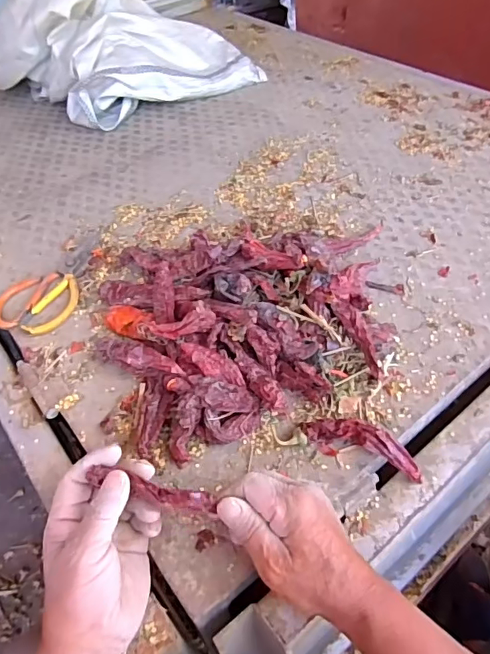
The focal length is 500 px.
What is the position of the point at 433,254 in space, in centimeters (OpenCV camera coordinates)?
(24.3, -9.3, 64.0)

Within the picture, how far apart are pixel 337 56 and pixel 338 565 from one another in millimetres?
1065

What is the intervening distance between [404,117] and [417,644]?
2.687 ft

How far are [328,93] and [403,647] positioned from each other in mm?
923

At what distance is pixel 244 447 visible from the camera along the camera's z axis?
1.530 feet

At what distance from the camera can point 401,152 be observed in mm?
807

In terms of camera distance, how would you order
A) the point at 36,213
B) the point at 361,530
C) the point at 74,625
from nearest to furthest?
the point at 74,625 < the point at 361,530 < the point at 36,213

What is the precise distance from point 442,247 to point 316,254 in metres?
0.172

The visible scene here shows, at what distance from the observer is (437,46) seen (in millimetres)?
1500

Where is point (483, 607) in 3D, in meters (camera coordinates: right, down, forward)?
(0.391, 0.458, 0.831)

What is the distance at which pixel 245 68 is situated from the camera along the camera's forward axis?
99.0cm

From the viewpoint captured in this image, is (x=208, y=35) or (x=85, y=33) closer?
(x=85, y=33)

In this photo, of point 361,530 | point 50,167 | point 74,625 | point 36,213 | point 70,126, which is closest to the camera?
point 74,625

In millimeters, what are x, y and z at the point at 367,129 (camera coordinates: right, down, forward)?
(216, -348, 864)

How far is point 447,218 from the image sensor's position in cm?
68.8

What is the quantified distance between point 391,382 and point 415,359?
45 millimetres

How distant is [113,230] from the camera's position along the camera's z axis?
701 millimetres

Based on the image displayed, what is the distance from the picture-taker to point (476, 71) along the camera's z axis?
1429 millimetres

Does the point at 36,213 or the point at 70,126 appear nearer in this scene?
the point at 36,213

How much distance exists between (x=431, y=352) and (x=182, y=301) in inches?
10.95

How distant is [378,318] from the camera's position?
0.571m

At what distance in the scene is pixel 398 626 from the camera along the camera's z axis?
1.109 feet

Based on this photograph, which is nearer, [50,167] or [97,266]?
[97,266]
